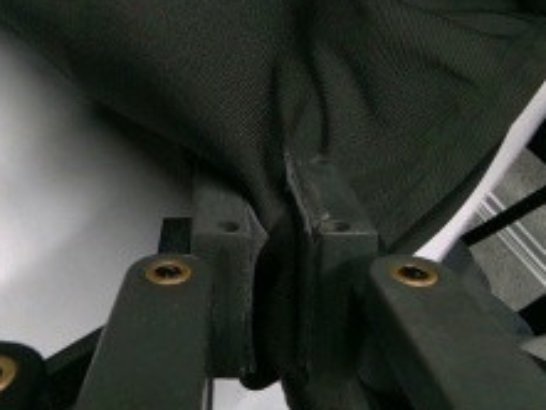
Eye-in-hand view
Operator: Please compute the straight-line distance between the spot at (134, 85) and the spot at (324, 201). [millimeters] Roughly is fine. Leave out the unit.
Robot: 54
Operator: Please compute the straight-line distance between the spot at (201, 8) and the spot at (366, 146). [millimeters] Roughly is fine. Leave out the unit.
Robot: 57
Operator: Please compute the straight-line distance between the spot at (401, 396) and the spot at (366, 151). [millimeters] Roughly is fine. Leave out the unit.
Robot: 78
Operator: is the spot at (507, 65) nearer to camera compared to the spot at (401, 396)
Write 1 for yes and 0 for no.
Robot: 0
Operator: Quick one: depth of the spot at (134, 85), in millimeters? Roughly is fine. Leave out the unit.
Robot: 118
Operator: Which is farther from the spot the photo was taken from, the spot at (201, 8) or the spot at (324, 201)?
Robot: spot at (201, 8)
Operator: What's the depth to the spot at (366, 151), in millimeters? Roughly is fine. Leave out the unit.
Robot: 142
